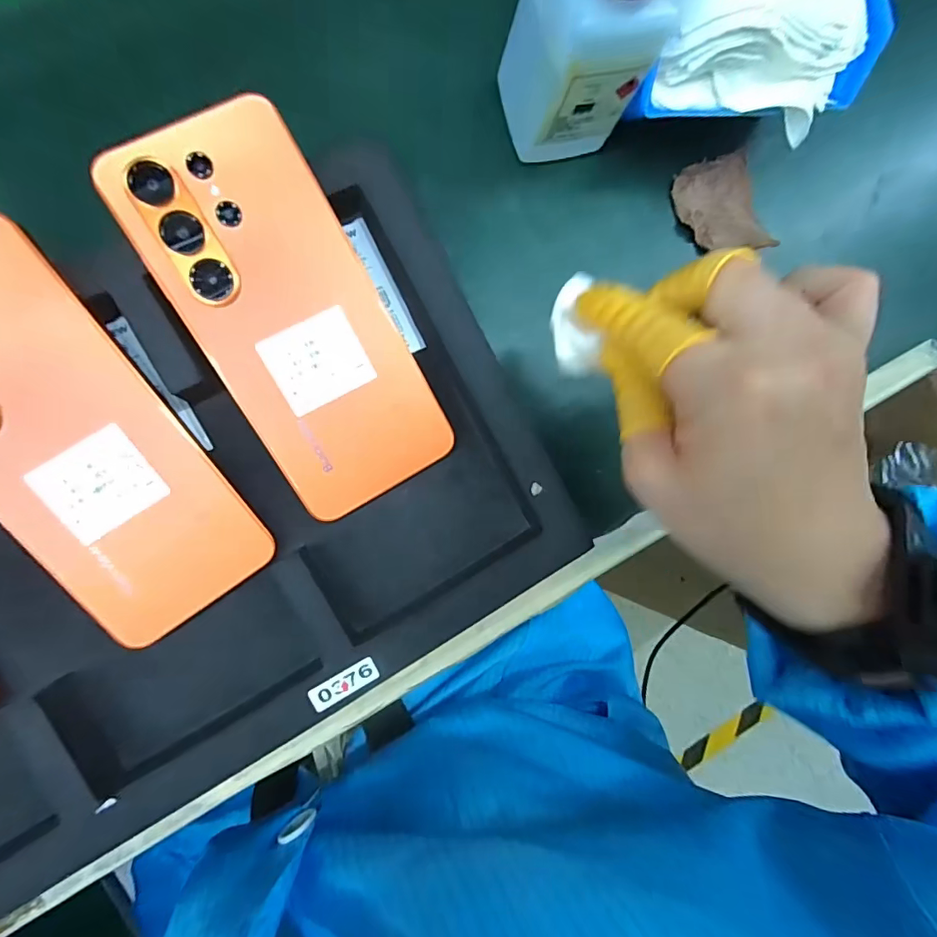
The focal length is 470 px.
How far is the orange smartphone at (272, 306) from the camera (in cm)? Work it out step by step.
Edge pixels: (175, 122), (387, 492)
Actual size across the line of sight: about 18.6 cm
Size in pixels = sqrt((387 - 175)^2 + (492 - 122)^2) = 426 px
Depth = focal length * actual size / size in pixels = 470 * 18.6 / 426 = 20.5 cm
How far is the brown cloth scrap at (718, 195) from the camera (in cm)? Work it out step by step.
Edge pixels: (724, 154), (758, 250)
Actual size across the line of sight: about 5.9 cm
Size in pixels = sqrt((758 - 724)^2 + (250 - 154)^2) = 102 px
Depth = focal length * actual size / size in pixels = 470 * 5.9 / 102 = 27.2 cm
